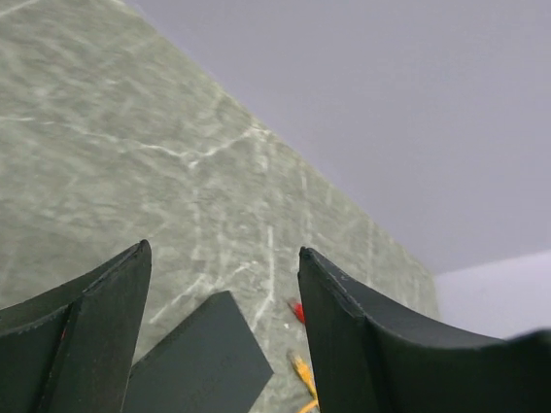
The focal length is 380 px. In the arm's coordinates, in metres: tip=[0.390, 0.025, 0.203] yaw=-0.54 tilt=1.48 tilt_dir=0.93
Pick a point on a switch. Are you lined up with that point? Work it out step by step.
Switch: at (193, 373)
Going straight down, the gripper lands at: (35, 332)
Error right in the image ≈ 0.124 m
Error up in the image ≈ -0.014 m
Image right, in the arm's axes = (cos(yaw), sin(yaw)) = (cos(-0.54), sin(-0.54)) = (0.858, -0.514)
Image up, in the arm's axes = (-sin(yaw), cos(yaw)) = (0.514, 0.858)
Move = error right * image right + error up * image up = 0.124 * (0.858, -0.514) + (-0.014) * (0.514, 0.858) = (0.099, -0.076) m
Goal = tip + move = (0.390, 0.025) + (0.099, -0.076) = (0.489, -0.051) m
Length of the move = sqrt(0.099^2 + (-0.076)^2) = 0.125 m
Lined up (within 0.02 m)? 0.125 >= 0.02, so no
